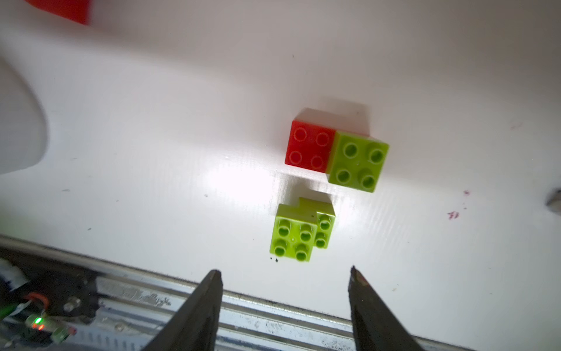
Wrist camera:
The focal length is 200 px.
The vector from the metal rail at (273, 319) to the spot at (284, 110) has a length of 20.6 cm.
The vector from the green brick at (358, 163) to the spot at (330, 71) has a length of 7.1 cm.
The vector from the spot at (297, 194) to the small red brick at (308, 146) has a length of 5.2 cm.
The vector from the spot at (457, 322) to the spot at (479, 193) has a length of 13.4 cm.
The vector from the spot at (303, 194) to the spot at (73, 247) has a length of 24.7 cm.
